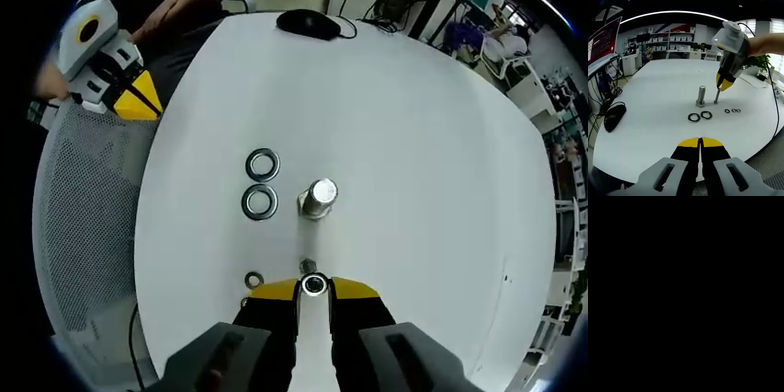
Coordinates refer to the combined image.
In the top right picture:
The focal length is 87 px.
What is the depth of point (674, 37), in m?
4.005
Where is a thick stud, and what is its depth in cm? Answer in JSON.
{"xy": [701, 96], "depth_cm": 26.9}
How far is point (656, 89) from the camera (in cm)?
34.9
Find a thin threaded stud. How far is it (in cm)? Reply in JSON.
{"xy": [717, 96], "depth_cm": 29.4}
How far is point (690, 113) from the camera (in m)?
0.255
